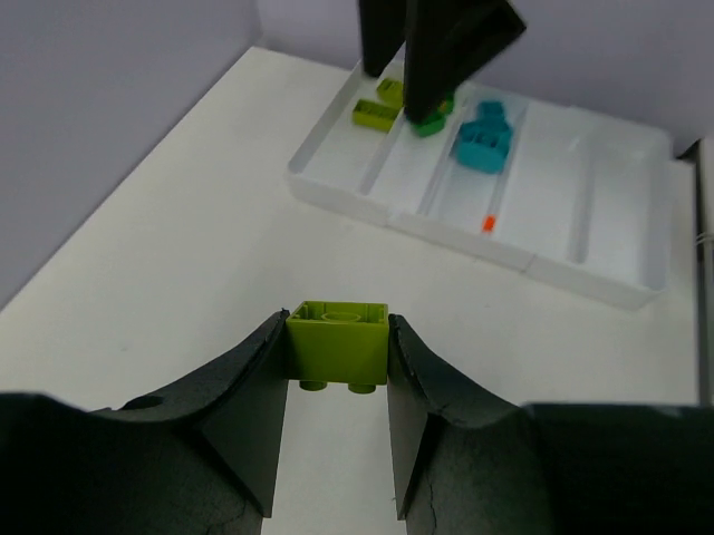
Tell me how far into the scene the spot at pixel (618,361) sits, measured from the camera. Answer: 445 mm
Distance from camera to the spot at pixel (606,74) minus distance to the spot at pixel (90,182): what is it? Answer: 79 mm
In terms of depth, which comes first from the camera: the spot at pixel (140,255) or the spot at pixel (327,169)? Answer: The spot at pixel (140,255)
How far is the spot at pixel (140,255) located from the spot at pixel (90,182)? Answer: 113 mm
What depth would a depth sensor at the camera report for the spot at pixel (220,324)? Answer: 455 mm
Where along the depth axis is the spot at pixel (125,369), counting from the camera? Answer: 427 mm
